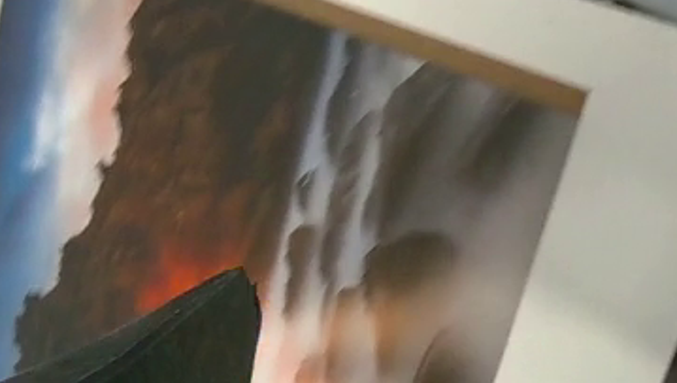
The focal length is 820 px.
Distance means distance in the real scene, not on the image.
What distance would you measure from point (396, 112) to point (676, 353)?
0.394 feet

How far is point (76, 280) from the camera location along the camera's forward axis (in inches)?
15.85

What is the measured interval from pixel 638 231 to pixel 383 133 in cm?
9.5

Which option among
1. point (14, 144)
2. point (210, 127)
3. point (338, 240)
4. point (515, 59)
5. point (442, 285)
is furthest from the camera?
point (14, 144)

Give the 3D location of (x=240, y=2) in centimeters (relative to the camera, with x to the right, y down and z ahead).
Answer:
(-3.6, -7.2, 32.2)

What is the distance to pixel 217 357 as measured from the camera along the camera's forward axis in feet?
0.427

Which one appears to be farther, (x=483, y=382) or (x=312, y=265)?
(x=312, y=265)

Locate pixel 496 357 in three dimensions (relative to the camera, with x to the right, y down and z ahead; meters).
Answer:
(0.052, 0.054, 0.261)

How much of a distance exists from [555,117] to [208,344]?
0.150 m

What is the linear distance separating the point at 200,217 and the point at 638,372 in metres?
0.187

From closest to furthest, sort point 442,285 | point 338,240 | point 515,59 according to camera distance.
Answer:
point 515,59, point 442,285, point 338,240

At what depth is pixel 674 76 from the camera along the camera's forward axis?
21.8cm

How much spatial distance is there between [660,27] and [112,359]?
6.95 inches

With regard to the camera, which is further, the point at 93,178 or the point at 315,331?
the point at 93,178

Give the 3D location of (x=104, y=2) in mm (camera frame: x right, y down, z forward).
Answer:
(-99, -82, 373)

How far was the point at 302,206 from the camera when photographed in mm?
309

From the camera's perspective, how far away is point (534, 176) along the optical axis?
24.8 cm

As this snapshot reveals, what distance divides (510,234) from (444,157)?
3.4 cm

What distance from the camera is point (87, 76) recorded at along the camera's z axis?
0.385 meters

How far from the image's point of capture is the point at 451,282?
0.885 feet

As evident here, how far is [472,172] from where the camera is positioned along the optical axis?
0.262m

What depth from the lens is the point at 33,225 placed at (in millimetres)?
421

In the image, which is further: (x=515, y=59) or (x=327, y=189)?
(x=327, y=189)
